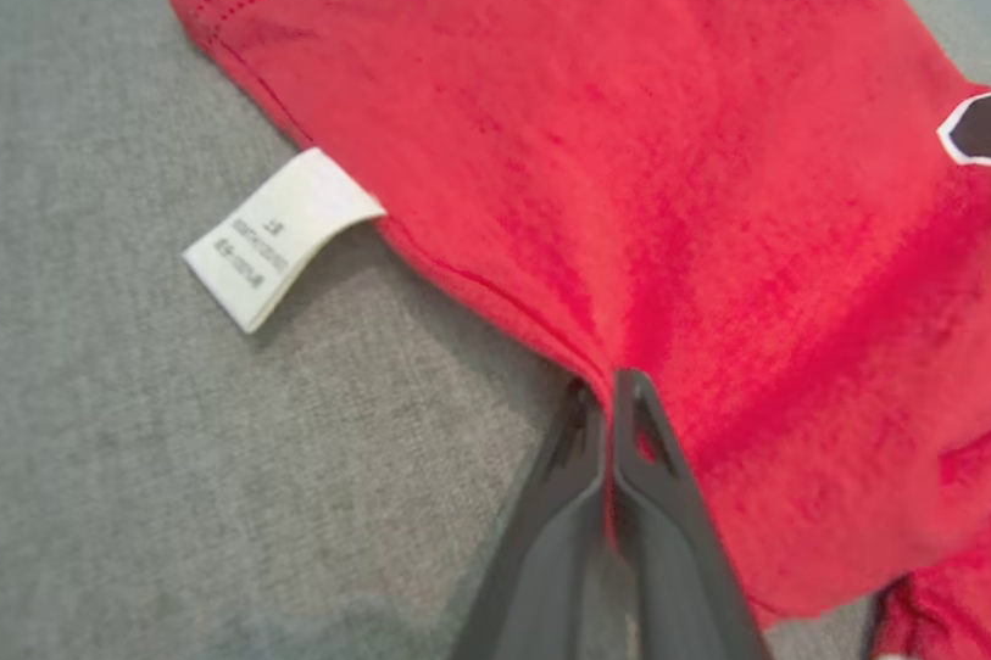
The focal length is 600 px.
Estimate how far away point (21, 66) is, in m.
0.122
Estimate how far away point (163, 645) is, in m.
0.088
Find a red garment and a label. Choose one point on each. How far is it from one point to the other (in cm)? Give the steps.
Red garment: at (680, 151), depth ≈ 13.7 cm
Label: at (248, 261), depth ≈ 11.2 cm
Gap in the image plane ≈ 8.9 cm
Depth gap = 13.7 - 11.2 = 2.5 cm
Straight-line distance = √(gap in the image plane² + depth gap²) = √(8.9² + 2.5²) = 9.2 cm
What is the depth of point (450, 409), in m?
0.113
